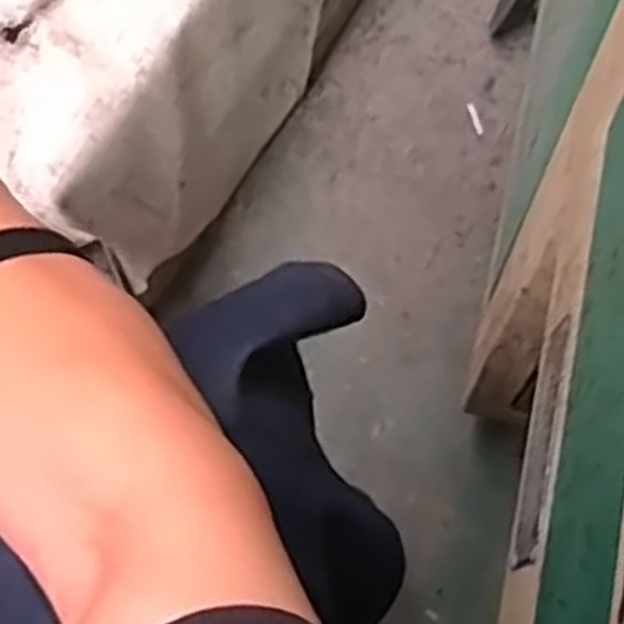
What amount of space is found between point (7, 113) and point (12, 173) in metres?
0.06

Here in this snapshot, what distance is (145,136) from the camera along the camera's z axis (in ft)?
3.38

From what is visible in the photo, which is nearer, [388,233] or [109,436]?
[109,436]

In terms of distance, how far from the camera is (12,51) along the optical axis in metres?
0.96

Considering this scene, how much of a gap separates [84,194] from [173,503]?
0.71m

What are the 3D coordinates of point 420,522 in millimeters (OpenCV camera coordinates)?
(137, 265, 1177)

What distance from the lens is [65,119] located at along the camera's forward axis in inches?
37.34

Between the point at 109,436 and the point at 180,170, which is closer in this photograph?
the point at 109,436

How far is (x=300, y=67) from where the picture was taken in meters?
1.29

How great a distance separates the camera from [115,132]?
98.1 centimetres

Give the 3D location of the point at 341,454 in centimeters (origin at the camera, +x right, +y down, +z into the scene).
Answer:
(3.8, 18.0, 118.9)

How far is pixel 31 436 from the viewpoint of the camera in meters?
0.35

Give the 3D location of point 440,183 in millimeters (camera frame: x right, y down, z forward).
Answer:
(178, -178, 1295)

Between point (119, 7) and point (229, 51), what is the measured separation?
15.4 cm

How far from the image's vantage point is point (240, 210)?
4.210 feet

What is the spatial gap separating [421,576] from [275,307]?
0.79 metres

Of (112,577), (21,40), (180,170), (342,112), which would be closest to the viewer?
(112,577)

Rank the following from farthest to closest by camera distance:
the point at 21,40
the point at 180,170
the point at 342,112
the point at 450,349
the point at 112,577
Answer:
the point at 342,112 > the point at 450,349 > the point at 180,170 > the point at 21,40 > the point at 112,577

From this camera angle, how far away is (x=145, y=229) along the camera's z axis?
1088 millimetres

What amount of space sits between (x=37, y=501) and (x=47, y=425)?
0.03 meters

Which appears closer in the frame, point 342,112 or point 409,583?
point 409,583

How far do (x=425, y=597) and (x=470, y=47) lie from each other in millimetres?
788

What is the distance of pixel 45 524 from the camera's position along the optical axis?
0.34 metres
